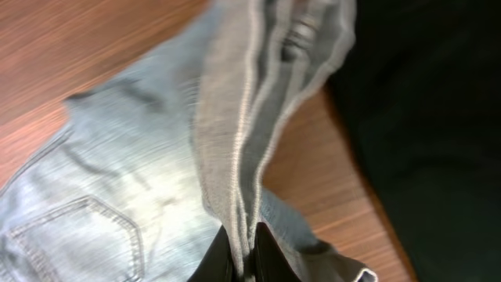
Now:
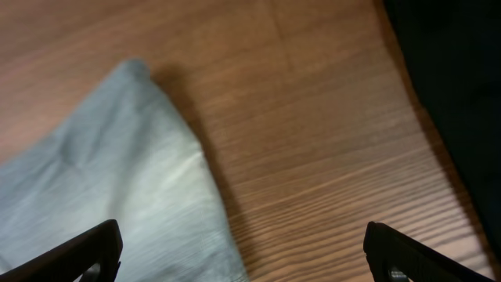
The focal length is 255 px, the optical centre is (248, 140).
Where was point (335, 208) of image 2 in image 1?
hidden
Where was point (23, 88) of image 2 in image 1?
out of view
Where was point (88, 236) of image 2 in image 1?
on the gripper
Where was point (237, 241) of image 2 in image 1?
out of view
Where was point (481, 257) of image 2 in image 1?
out of view
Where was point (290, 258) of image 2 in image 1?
out of view
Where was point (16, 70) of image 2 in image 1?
out of view
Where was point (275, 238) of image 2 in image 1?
out of view
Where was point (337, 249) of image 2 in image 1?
out of view
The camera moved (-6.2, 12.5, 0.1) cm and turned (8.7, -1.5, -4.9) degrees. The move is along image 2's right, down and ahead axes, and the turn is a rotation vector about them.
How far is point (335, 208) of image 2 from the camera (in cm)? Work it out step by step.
Match in image 1: hidden, so can't triangulate
Depth by eye ≈ 27.4 cm
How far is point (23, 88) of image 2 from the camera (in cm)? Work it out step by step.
Match in image 1: out of view, so can't triangulate
Depth by eye ≈ 30.5 cm
